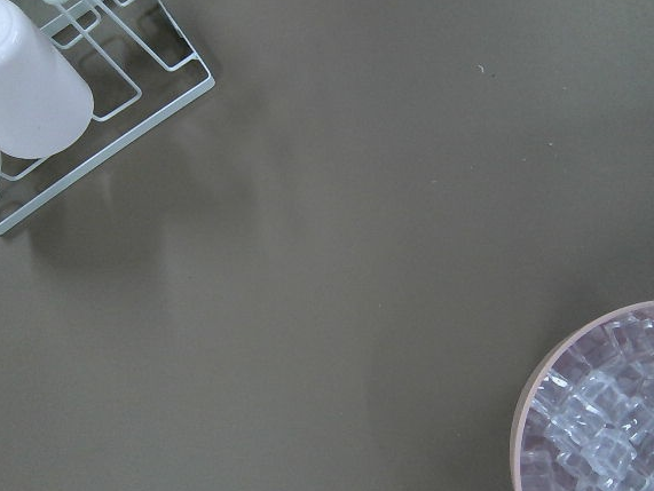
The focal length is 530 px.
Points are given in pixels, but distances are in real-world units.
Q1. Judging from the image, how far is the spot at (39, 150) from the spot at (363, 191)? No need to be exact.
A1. 237 mm

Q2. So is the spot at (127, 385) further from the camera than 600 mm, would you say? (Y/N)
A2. N

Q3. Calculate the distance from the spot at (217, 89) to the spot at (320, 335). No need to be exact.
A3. 226 mm

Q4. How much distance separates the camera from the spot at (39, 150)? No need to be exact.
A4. 357 mm

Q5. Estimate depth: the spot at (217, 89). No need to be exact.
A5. 456 mm

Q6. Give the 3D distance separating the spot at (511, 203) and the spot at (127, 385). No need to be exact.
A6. 338 mm

